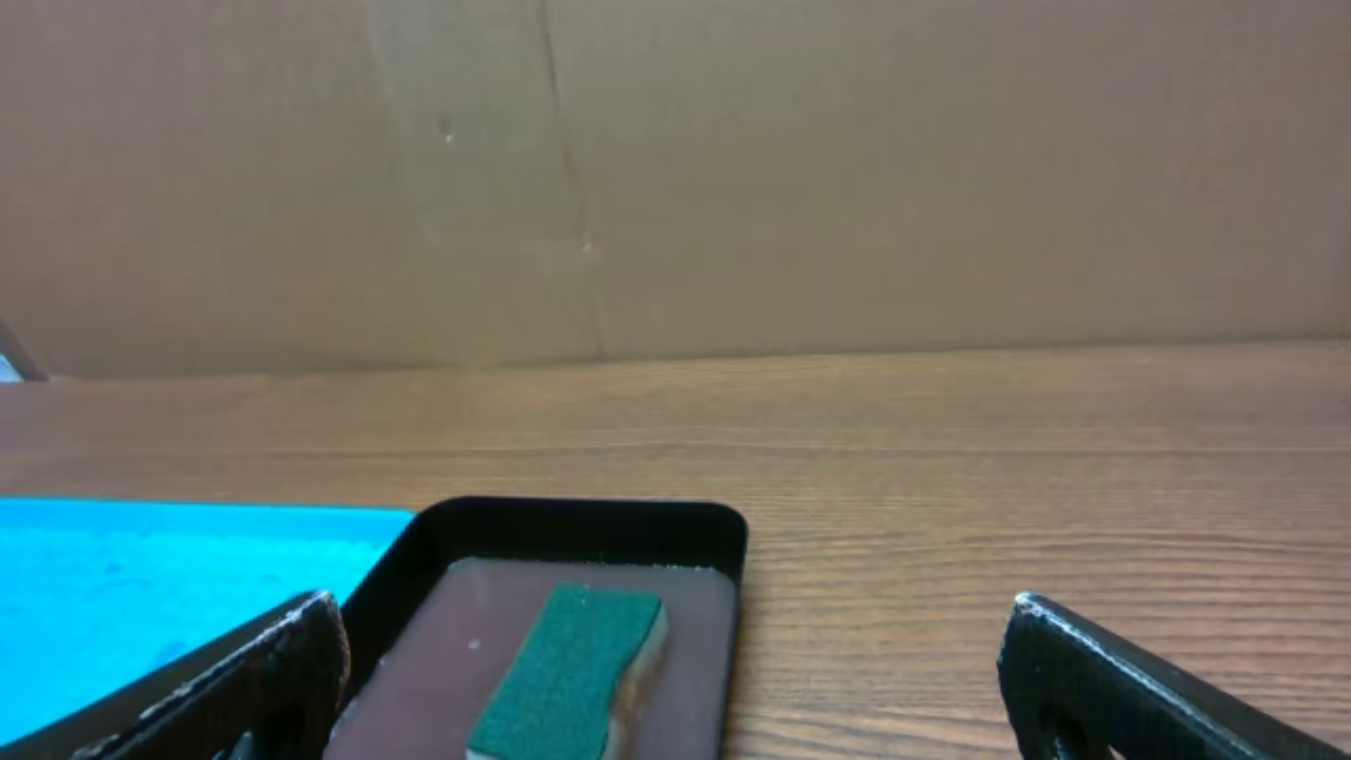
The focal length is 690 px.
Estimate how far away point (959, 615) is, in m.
0.328
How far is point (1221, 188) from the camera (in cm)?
50.9
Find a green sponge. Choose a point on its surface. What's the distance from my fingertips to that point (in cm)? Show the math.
Where the fingertips would meet: at (668, 628), depth ≈ 9.5 cm
Green sponge: at (564, 695), depth ≈ 27.5 cm
Ahead = object depth − fingertip depth = 27.5 − 9.5 = 18.0 cm
Right of the fingertips ≈ -4.2 cm
Down from the fingertips ≈ 9.3 cm
Distance = √(ahead² + right² + down²) = √(18.0² + (-4.2)² + 9.3²) = 20.7 cm
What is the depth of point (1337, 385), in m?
0.480
